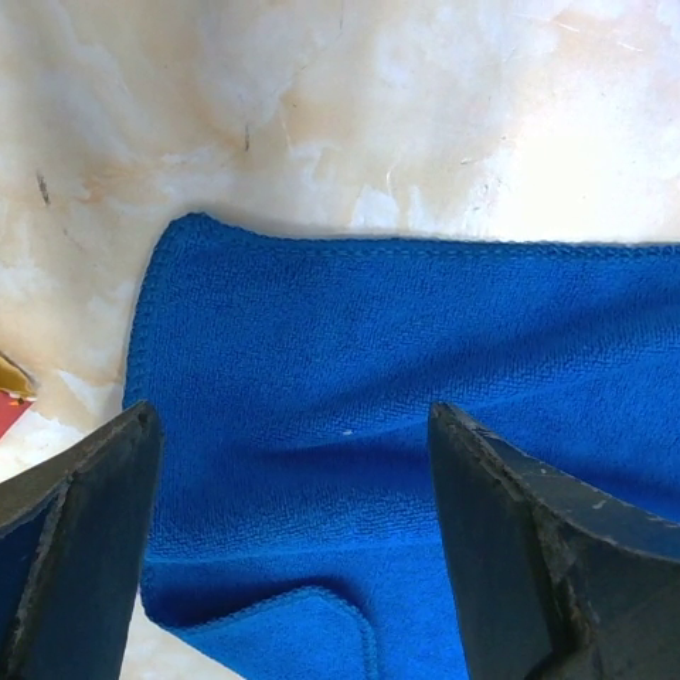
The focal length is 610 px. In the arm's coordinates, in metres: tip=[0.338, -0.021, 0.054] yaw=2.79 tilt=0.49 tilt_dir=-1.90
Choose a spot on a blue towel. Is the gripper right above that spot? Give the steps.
Blue towel: pixel (669, 364)
Where the gripper would land: (294, 352)
Gap right in the image ≈ 0.117 m
Gap up in the image ≈ -0.004 m
Image right, in the arm's axes = (cos(yaw), sin(yaw)) = (cos(2.79), sin(2.79)) = (-0.939, 0.344)
Image up, in the arm's axes = (-sin(yaw), cos(yaw)) = (-0.344, -0.939)
Move = gap right · image right + gap up · image up = 0.117 · (-0.939, 0.344) + (-0.004) · (-0.344, -0.939) = (-0.108, 0.044) m
New position = tip + move = (0.338, -0.021) + (-0.108, 0.044) = (0.230, 0.023) m
Length of the move = √((-0.108)² + 0.044²) = 0.117 m
Lined up (within 0.02 m)? 0.117 ≥ 0.02, so no
